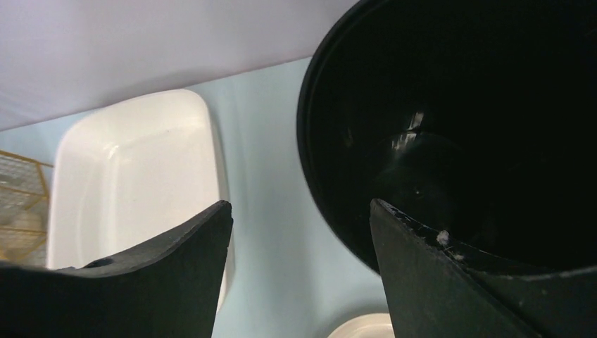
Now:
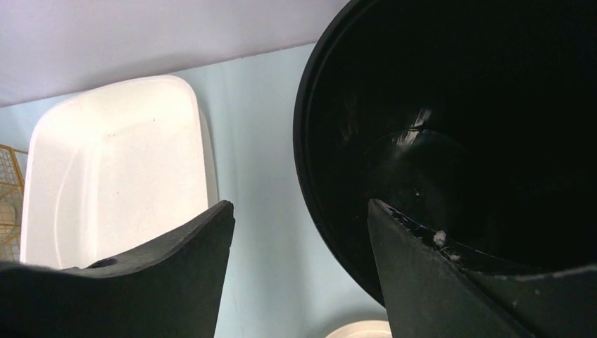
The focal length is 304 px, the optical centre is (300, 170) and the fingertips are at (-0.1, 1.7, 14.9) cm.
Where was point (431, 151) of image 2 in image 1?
[426, 149]
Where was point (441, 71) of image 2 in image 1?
[431, 75]
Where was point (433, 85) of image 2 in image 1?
[424, 88]
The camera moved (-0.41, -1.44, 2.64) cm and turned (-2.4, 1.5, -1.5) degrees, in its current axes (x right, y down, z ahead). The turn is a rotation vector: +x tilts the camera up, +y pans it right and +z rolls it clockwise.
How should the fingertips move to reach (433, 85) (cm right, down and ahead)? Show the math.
Same point in image 1: (424, 88)
Lens distortion: small
With the camera's turn undone = (424, 88) rotated by (2.4, -1.5, 1.5) degrees = (418, 78)
Shift in x = 418 - 433 = -15 px
Pixels from centre = 418 - 300 = 118 px
Depth = (focal length * move right - pixels from centre * move ahead) / shift = (304 * (-0.41) - 118 * 2.64) / (-15) = (-124.64 - 311.52) / (-15) = -436.16 / (-15) = 29.1 cm
Right of the camera = (x - centre x) * depth / focal length = (433 - 300) * 29.1 / 304 = 12.7 cm
Down from the camera = (y - centre y) * depth / focal length = (85 - 170) * 29.1 / 304 = -8.1 cm
From the fingertips = (right, down, depth) - fingertips = (12.7, -8.1, 29.1) - (-0.1, 1.7, 14.9) = (12.8, -9.8, 14.2) cm
Between the fingers? no
